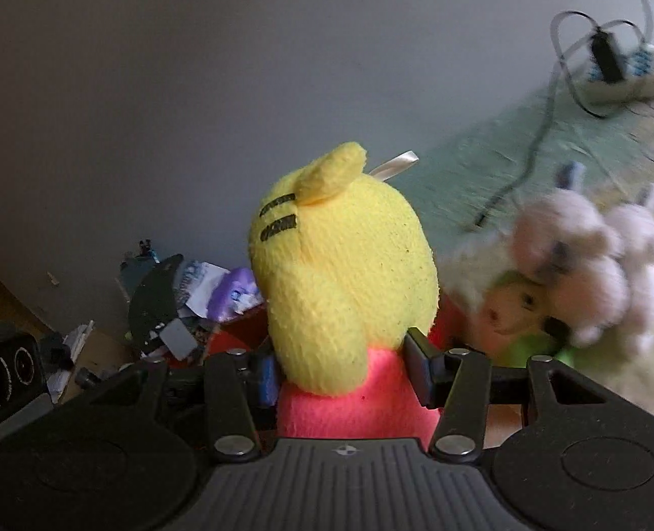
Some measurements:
**Question:** How far does the spot at pixel column 425, row 74 sit from the spot at pixel column 616, row 248 in mm? Answer in a sentence.
**Answer:** The direct distance between the spot at pixel column 616, row 248 and the spot at pixel column 425, row 74 works out to 497 mm.

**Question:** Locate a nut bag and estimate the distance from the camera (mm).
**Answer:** I can't answer that: there isn't a nut bag in the photo.

**Question:** Point to a power strip, then give the depth in mm.
**Answer:** column 631, row 69, 340 mm

